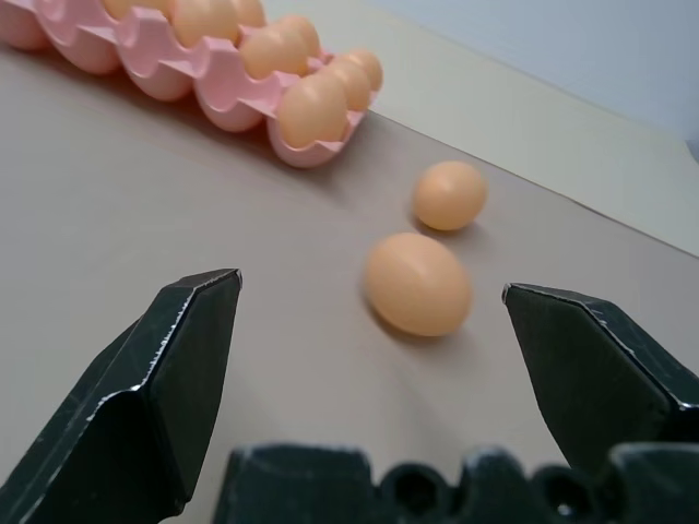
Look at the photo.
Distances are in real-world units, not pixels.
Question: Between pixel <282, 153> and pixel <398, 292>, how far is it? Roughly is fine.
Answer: Looks like 11cm.

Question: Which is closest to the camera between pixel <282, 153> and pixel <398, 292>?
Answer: Looks like pixel <398, 292>.

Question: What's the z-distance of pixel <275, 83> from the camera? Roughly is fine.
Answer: Maybe 26cm.

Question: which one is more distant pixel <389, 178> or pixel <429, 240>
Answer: Pixel <389, 178> is deeper.

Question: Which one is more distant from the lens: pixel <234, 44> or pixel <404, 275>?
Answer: Pixel <234, 44> is further away.

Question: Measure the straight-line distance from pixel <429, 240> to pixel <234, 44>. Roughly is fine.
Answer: Approximately 21cm.

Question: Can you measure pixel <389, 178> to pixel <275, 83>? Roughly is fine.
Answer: It comes to 9cm.

